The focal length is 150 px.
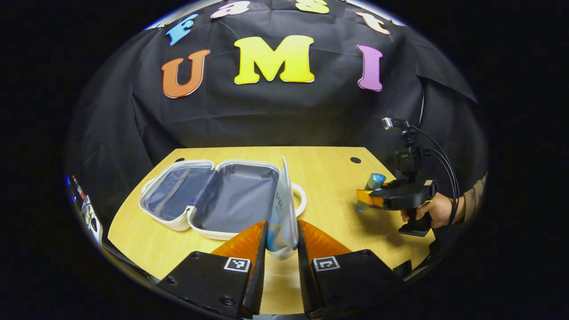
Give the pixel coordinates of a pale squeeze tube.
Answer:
(282,213)

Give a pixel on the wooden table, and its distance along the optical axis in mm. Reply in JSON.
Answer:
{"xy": [324, 178], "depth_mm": 517}

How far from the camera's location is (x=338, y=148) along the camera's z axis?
0.729 metres

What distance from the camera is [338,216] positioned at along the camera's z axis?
36.3 centimetres

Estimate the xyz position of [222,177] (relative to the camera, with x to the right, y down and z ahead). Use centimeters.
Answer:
(-22.2, 5.6, 46.3)

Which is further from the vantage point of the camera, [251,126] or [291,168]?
[251,126]

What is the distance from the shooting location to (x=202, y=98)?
1.783ft

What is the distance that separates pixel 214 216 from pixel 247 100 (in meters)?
0.541

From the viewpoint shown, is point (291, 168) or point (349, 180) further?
point (291, 168)

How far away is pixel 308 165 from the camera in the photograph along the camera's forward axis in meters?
0.592

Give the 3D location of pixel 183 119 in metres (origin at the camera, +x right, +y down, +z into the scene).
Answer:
(-0.554, -0.264, 0.591)

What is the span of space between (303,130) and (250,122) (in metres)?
0.259

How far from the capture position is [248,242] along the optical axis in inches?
3.64

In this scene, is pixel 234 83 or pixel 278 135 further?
pixel 278 135

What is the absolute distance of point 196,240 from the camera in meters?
0.258

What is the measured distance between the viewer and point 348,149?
72.0 centimetres

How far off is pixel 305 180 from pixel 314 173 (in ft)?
0.195

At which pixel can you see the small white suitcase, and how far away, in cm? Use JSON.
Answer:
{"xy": [222, 200], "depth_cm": 38.9}

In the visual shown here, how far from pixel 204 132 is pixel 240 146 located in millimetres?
218

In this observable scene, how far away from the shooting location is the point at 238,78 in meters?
0.504
